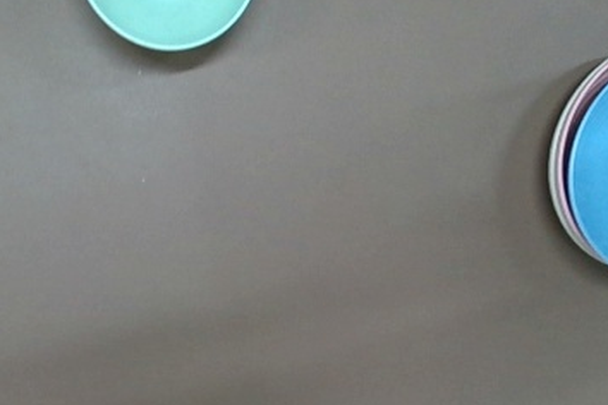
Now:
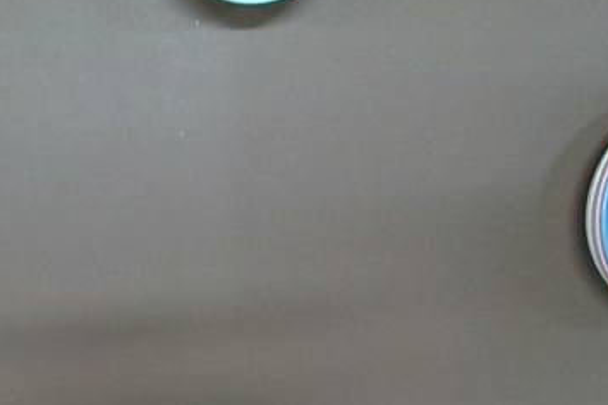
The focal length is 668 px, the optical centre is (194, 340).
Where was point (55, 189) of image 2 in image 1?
[31, 255]
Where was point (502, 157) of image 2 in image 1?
[457, 147]
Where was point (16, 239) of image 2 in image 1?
[2, 309]
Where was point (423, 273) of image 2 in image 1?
[401, 272]
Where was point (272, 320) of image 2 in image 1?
[263, 343]
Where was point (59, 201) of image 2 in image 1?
[37, 266]
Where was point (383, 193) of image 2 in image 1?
[348, 202]
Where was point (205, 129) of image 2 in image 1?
[165, 172]
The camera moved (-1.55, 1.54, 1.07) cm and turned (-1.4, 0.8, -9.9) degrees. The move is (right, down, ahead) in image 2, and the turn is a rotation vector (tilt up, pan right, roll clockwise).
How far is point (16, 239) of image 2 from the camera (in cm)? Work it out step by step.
In image 1: (2, 309)
Lens distortion: small
With the camera's turn undone = (2, 309) rotated by (1.4, -0.8, 9.9) degrees = (1, 259)
Parallax in y = 259 - 239 = 20 px
Pixels from centre = 259 - 340 = -81 px
Depth = (focal length · move down - pixels from centre · move ahead) / parallax = (668 · 1.54 - (-81) · 1.07) / 20 = (1028.72 - (-86.67)) / 20 = 1115.39 / 20 = 55.8 cm
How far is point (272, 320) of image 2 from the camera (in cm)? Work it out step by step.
In image 1: (263, 343)
Lens distortion: small
With the camera's turn undone = (263, 343) rotated by (1.4, -0.8, 9.9) degrees = (253, 338)
Parallax in x = 253 - 272 = -19 px
Pixels from centre = 253 - 194 = 59 px
Depth = (focal length · move right - pixels from centre · move ahead) / parallax = (668 · (-1.55) - 59 · 1.07) / (-19) = (-1035.4 - 63.13) / (-19) = -1098.53 / (-19) = 57.8 cm
